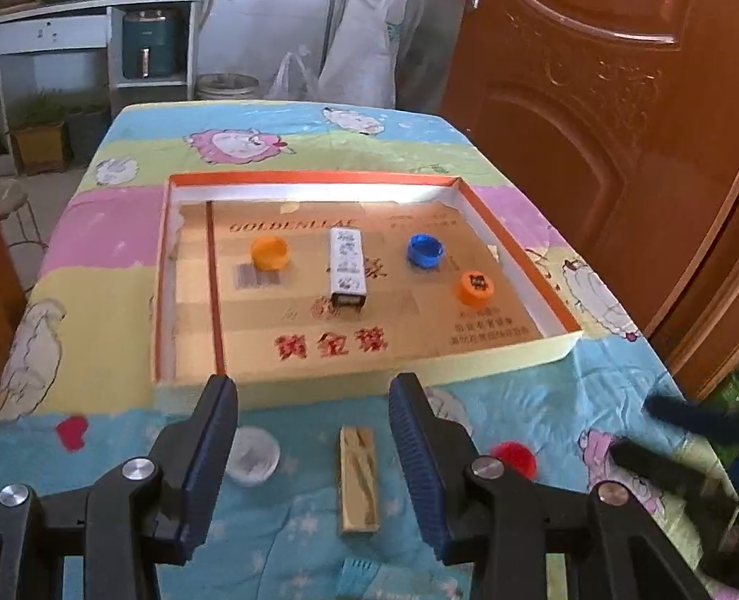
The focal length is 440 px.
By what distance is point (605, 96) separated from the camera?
0.63 meters

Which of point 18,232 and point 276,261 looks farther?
point 18,232

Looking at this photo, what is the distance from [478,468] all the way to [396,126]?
629 mm

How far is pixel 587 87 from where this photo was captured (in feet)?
2.17

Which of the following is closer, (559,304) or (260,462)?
(260,462)

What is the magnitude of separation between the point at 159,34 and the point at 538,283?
1672 millimetres

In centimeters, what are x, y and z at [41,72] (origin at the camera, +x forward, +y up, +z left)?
(131.9, 101.0, 143.7)

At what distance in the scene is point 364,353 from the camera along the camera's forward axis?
0.950ft

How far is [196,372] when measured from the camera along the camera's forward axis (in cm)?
24.8

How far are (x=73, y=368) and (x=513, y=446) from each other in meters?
0.28

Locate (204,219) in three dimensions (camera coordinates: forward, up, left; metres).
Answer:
(0.359, 0.071, 0.144)

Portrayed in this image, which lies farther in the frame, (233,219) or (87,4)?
(87,4)

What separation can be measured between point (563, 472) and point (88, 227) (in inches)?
16.46

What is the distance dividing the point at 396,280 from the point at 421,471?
0.856 ft

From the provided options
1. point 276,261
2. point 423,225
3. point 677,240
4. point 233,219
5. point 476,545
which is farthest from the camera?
point 677,240

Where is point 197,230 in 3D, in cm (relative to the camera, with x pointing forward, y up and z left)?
(34.5, 5.8, 14.5)

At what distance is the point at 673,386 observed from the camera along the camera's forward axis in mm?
334

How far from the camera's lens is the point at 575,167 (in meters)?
0.73

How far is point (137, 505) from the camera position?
0.07 meters

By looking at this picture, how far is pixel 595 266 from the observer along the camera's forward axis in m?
0.72

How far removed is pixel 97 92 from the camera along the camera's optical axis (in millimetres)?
1468

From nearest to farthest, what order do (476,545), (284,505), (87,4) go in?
(476,545), (284,505), (87,4)

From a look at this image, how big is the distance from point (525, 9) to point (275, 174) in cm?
76.9
